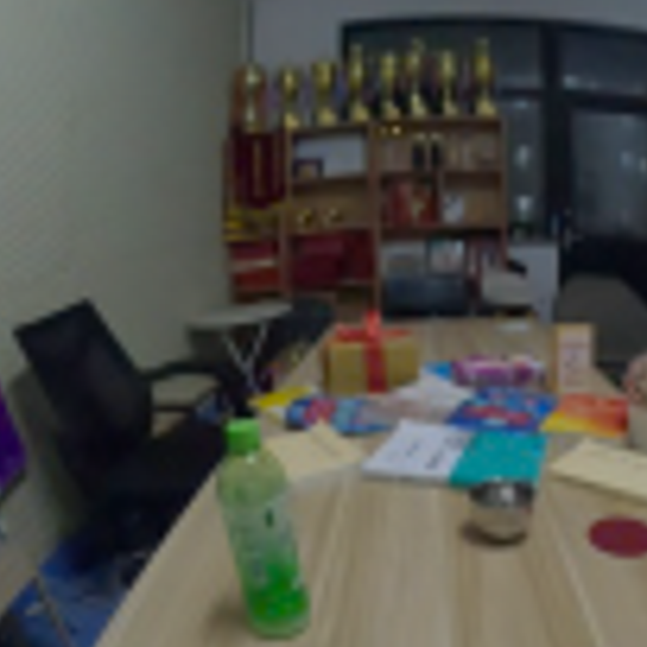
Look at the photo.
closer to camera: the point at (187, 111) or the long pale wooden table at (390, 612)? The long pale wooden table at (390, 612)
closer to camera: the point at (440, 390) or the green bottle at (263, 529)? The green bottle at (263, 529)
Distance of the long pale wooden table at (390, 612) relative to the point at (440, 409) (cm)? 56.4 cm
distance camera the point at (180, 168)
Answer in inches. 120.3 in
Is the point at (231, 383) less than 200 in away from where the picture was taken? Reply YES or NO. YES
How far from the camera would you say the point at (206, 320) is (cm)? 322.1 cm
